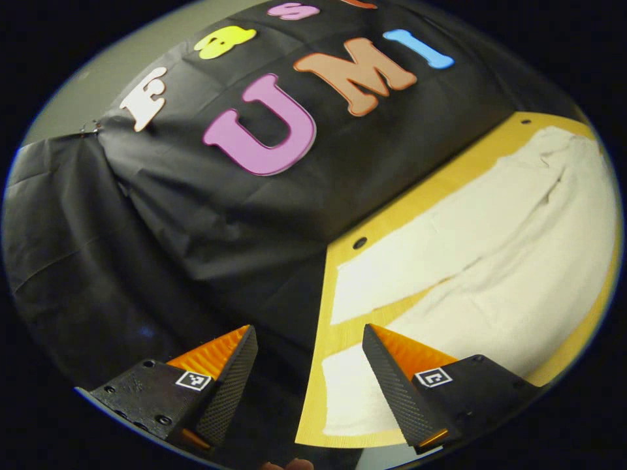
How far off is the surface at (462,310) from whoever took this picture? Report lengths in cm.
Approximately 21.8 centimetres
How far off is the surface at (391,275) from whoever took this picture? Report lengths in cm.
Approximately 41.3 centimetres
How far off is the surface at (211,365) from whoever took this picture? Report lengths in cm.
Approximately 7.9 centimetres
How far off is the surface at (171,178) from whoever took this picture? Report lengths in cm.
Approximately 54.7 centimetres
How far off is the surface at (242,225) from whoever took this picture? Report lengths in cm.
Approximately 64.8 centimetres
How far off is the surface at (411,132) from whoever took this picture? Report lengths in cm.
Approximately 52.6 centimetres
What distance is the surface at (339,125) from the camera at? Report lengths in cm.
Approximately 51.5 centimetres
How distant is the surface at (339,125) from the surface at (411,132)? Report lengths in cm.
Approximately 23.1 centimetres
